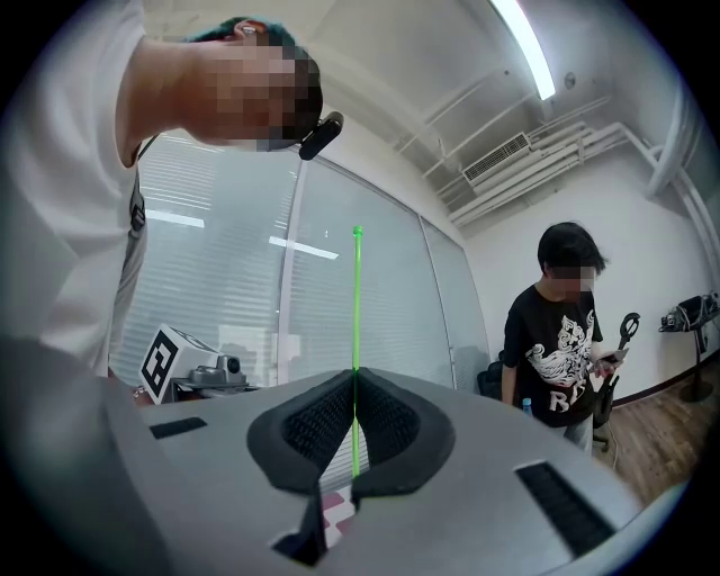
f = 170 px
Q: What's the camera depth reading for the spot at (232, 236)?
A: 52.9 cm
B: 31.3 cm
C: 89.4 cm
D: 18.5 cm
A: A
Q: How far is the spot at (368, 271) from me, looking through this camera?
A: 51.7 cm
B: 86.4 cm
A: B
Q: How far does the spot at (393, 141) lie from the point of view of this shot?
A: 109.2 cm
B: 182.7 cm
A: B
